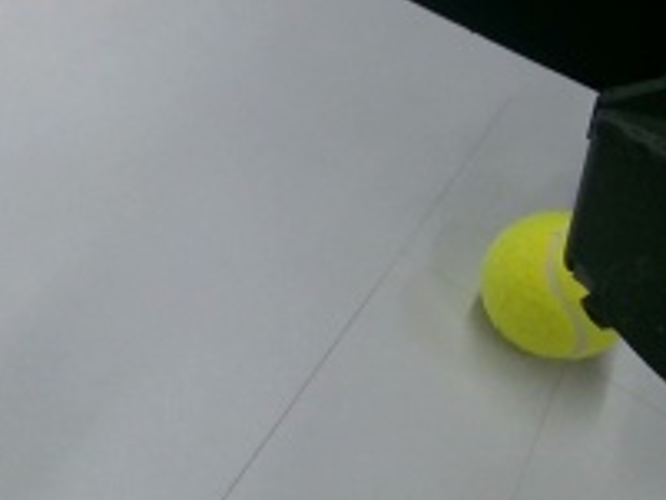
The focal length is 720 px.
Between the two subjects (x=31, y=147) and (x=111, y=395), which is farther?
(x=31, y=147)

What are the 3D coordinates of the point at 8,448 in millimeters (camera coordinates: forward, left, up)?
(252, 118, -73)

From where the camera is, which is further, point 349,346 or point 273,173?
point 273,173

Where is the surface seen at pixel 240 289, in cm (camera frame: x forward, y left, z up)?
(33.2, 4.4, -1.8)

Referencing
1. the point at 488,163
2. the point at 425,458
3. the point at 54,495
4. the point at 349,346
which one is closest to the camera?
the point at 54,495

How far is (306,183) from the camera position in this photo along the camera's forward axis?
393mm

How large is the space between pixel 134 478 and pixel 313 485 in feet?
0.225

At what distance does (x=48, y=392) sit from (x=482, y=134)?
0.314m

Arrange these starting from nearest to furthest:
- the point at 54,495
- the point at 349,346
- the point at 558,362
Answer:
1. the point at 54,495
2. the point at 349,346
3. the point at 558,362

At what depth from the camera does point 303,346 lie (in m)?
0.323

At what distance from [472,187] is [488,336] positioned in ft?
0.348

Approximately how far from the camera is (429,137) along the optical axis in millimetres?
454

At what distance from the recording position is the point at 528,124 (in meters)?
0.494

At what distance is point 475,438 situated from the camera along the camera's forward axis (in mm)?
320

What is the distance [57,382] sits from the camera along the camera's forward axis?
0.274 m

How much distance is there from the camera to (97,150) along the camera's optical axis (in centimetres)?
36.3

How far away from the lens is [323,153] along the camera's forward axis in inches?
16.28

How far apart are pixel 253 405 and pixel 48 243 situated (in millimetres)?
119

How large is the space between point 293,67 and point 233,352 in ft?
0.730

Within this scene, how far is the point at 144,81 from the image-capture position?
1.344 ft

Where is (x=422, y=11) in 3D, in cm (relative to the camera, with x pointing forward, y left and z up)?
(56.2, -6.8, 18.5)

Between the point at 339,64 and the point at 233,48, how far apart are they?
0.072m

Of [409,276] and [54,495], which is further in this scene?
[409,276]
